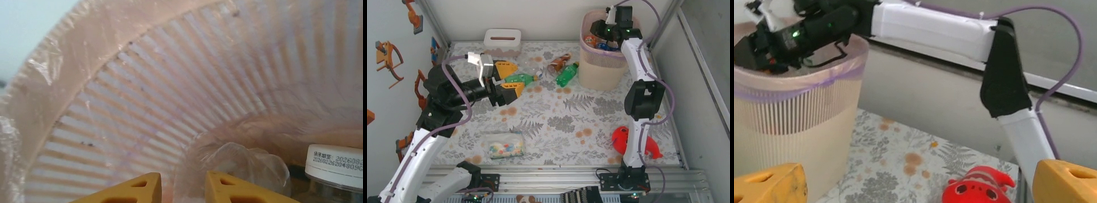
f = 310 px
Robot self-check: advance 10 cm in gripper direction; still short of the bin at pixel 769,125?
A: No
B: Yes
B: Yes
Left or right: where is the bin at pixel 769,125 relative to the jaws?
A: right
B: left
B: left
